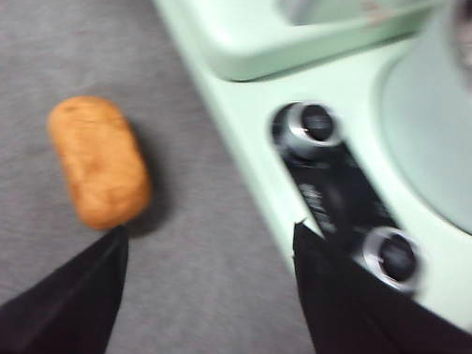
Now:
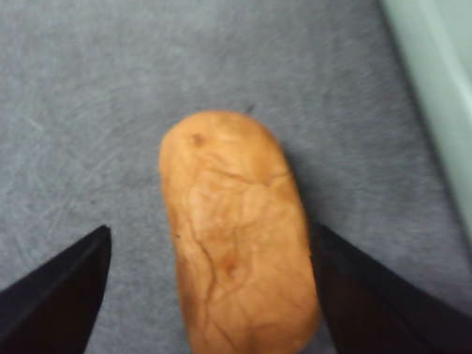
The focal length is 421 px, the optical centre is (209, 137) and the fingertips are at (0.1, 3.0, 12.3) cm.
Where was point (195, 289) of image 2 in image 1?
[77, 177]
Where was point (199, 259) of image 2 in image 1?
[77, 163]
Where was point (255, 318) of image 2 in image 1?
[110, 185]
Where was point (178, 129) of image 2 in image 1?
[57, 107]
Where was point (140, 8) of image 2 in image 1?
[23, 49]
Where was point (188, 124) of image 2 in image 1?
[63, 103]
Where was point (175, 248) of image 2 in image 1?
[63, 163]
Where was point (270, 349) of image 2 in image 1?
[120, 199]
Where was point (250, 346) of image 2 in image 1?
[109, 198]
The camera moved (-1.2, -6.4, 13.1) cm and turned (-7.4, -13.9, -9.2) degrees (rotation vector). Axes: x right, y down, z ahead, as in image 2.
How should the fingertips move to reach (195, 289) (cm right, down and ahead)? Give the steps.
Same point in image 1: (77, 177)
Lens distortion: small
With the camera's turn undone = (77, 177) rotated by (7.4, 13.9, 9.2) degrees = (183, 109)
Disparity in y = 109 − 289 = -180 px
Pixels from centre = 109 − 137 = -28 px
Depth = (focal length × move down − pixels from centre × move ahead) ÷ disparity = (421 × (-6.4) − (-28) × 13.1) ÷ (-180) = (-2694.4 − (-366.8)) ÷ (-180) = -2327.6 ÷ (-180) = 12.9 cm
Right of the camera = (x − centre x) × depth ÷ focal length = (195 − 209) × 12.9 ÷ 421 = -0.4 cm
Down from the camera = (y − centre y) × depth ÷ focal length = (289 − 137) × 12.9 ÷ 421 = 4.7 cm
From the fingertips = (right, down, depth) − fingertips = (-0.4, 4.7, 12.9) − (0.1, 3.0, 12.3) = (-0.5, 1.7, 0.6) cm
Between the fingers? maybe
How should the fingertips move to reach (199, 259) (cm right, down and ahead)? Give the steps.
Same point in image 1: (77, 163)
Lens distortion: small
With the camera's turn undone = (77, 163) rotated by (7.4, 13.9, 9.2) degrees = (185, 96)
Disparity in y = 96 − 259 = -163 px
Pixels from centre = 96 − 137 = -41 px
Depth = (focal length × move down − pixels from centre × move ahead) ÷ disparity = (421 × (-6.4) − (-41) × 13.1) ÷ (-163) = (-2694.4 − (-537.1)) ÷ (-163) = -2157.3 ÷ (-163) = 13.2 cm
Right of the camera = (x − centre x) × depth ÷ focal length = (199 − 209) × 13.2 ÷ 421 = -0.3 cm
Down from the camera = (y − centre y) × depth ÷ focal length = (259 − 137) × 13.2 ÷ 421 = 3.8 cm
From the fingertips = (right, down, depth) − fingertips = (-0.3, 3.8, 13.2) − (0.1, 3.0, 12.3) = (-0.4, 0.8, 0.9) cm
Between the fingers? maybe
